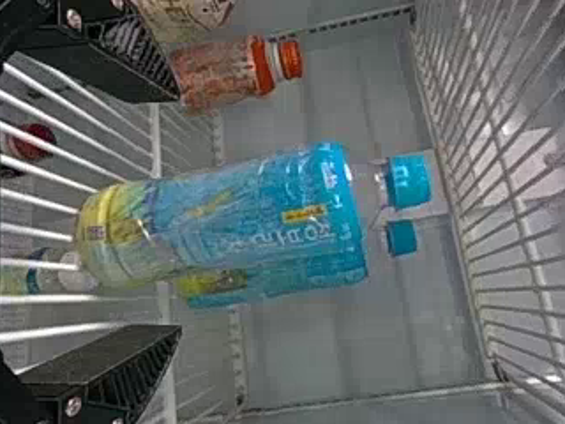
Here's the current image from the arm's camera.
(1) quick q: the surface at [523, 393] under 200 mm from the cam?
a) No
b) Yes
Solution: a)
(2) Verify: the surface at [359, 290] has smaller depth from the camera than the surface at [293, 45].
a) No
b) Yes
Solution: a)
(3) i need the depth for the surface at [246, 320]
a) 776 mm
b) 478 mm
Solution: b)
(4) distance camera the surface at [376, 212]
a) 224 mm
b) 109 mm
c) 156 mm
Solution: a)
